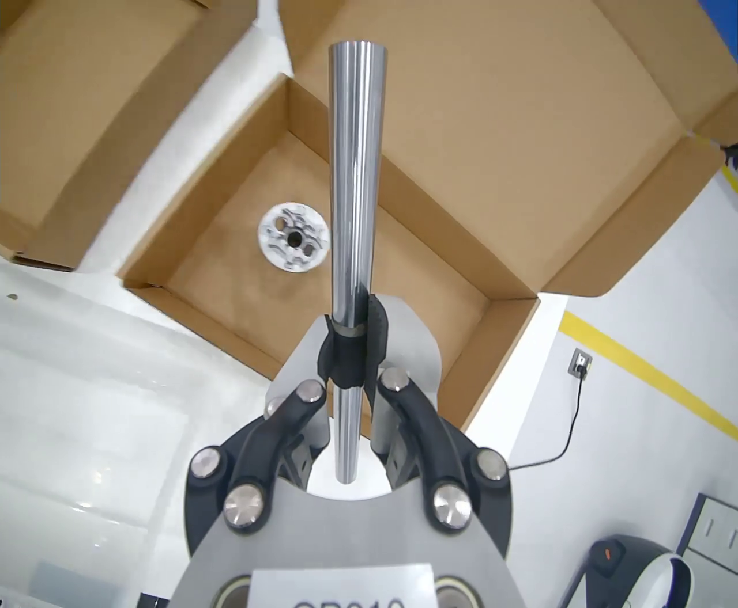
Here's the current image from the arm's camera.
(1) Given the round white disc at (294, 235) and the spot at (244, 396), return the one farther from the camera.
1: the round white disc at (294, 235)
2: the spot at (244, 396)
Solution: 2
(2) Find the distance between the spot at (478, 19) and the camera.
1: 4 inches
2: 8 inches
3: 13 inches
4: 22 inches
Solution: 2
(3) Distance of the spot at (519, 546) from the lens?
1: 41 inches
2: 89 inches
Solution: 1
(4) Find the depth of the spot at (331, 457).
1: 6 inches
2: 12 inches
3: 41 inches
4: 22 inches
Solution: 2
(5) What's the extra depth of the spot at (531, 600) beyond the spot at (617, 202)?
1: 34 inches
2: 51 inches
3: 22 inches
4: 78 inches
Solution: 1
